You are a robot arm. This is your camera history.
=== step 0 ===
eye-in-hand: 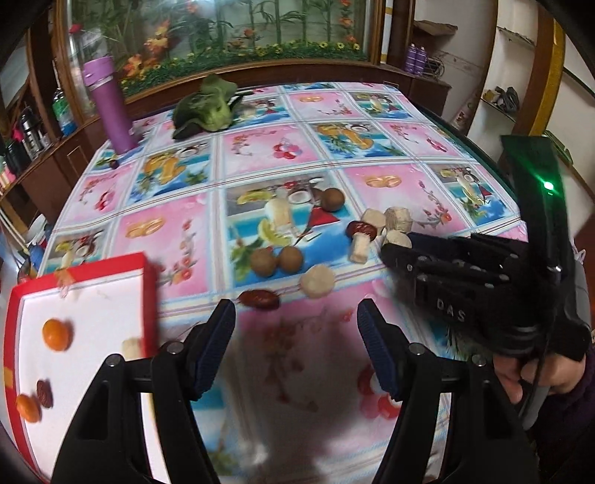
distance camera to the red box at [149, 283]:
6 inches
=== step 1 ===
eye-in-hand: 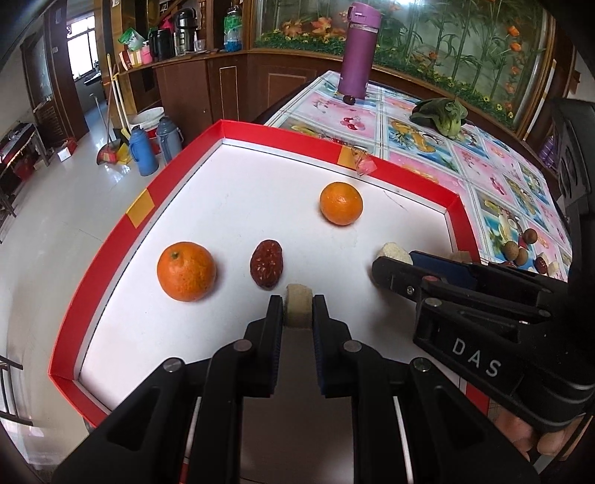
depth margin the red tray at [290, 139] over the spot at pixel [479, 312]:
6 inches
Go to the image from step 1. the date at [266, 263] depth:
5 inches
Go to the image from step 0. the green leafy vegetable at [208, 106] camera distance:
12 inches
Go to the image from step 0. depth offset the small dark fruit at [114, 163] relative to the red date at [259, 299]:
5 inches
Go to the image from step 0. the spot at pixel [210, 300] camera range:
7 inches
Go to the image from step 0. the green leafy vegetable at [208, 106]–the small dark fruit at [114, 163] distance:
8 inches
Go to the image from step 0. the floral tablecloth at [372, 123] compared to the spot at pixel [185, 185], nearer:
the spot at pixel [185, 185]
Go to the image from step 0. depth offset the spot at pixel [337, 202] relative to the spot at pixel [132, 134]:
-5 inches
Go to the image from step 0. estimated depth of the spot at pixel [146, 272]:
6 inches
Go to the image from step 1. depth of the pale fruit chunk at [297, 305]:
4 inches
